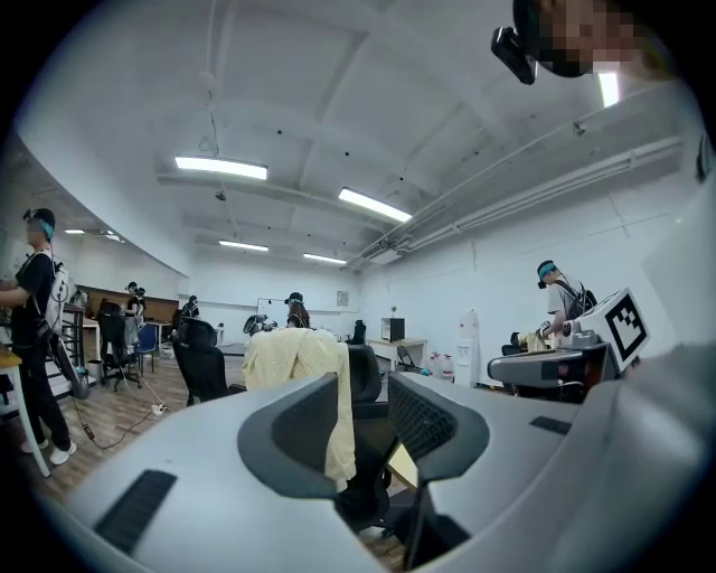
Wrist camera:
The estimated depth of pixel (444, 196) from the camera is 2.48 metres.
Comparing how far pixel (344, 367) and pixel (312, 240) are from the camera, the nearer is pixel (344, 367).
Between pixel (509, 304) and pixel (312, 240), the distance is 5.28 metres.
